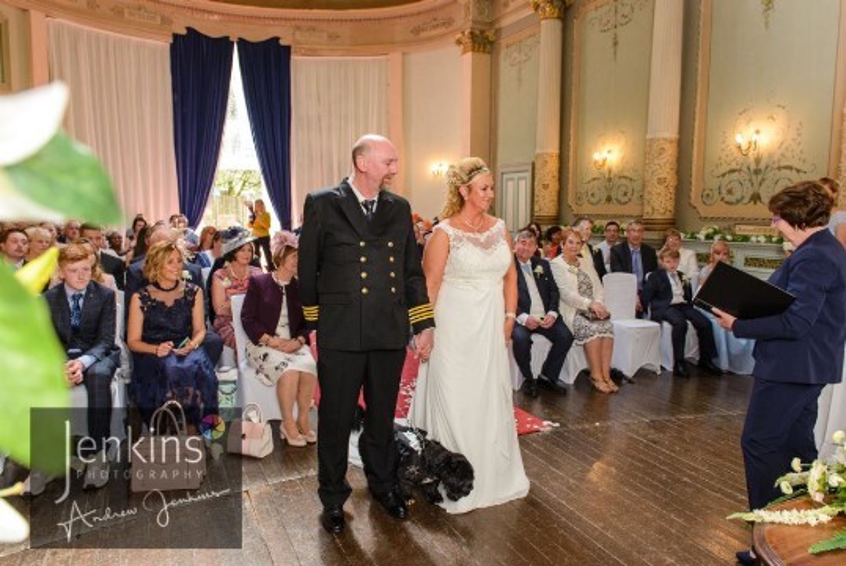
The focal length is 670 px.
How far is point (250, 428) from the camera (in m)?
4.102
